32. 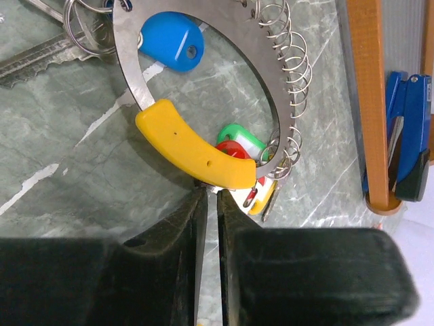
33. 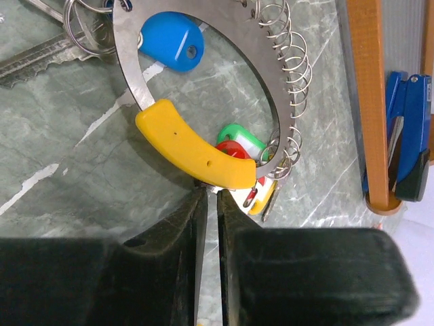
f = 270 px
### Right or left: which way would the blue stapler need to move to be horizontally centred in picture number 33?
Left.

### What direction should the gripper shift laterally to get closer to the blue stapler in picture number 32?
Right.

